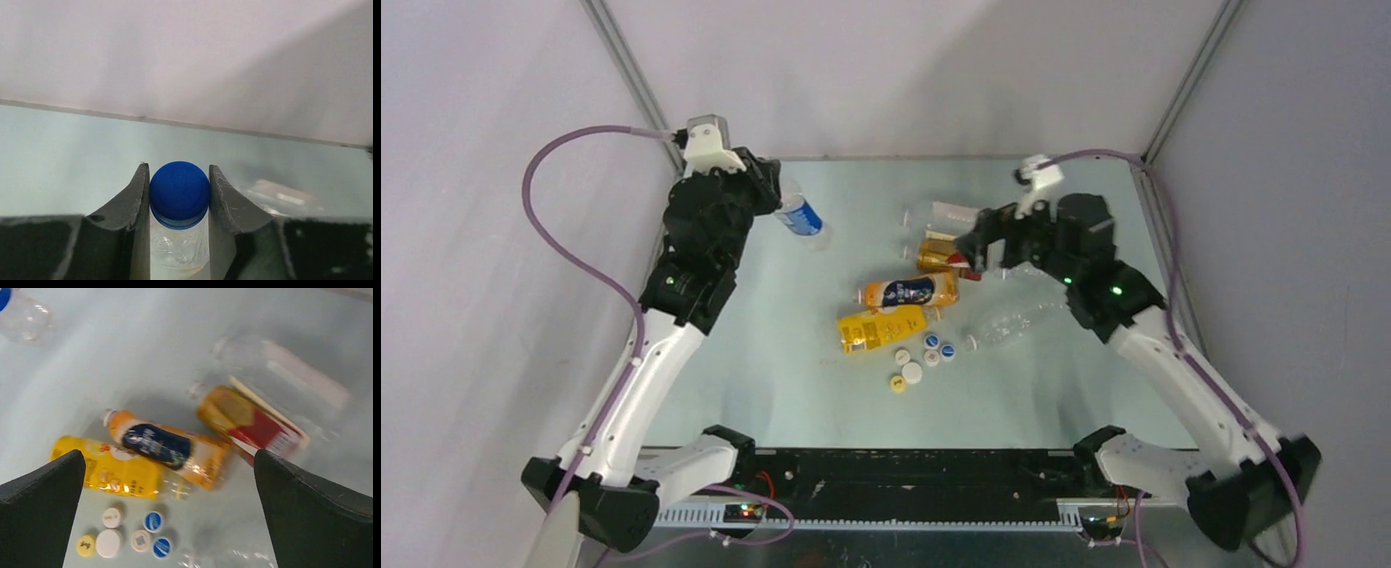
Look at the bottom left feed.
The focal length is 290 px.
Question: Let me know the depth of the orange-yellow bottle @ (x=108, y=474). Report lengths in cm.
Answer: Approx. 40.9 centimeters

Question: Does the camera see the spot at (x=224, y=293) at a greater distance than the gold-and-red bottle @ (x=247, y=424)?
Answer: Yes

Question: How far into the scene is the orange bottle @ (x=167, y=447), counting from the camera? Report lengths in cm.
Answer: Approx. 40.1 centimeters

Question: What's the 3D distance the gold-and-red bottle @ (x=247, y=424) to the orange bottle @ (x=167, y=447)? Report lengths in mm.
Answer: Approx. 113 millimeters

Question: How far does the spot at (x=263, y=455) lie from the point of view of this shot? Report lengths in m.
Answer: Approx. 0.136 meters

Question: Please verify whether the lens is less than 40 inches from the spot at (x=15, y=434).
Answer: Yes

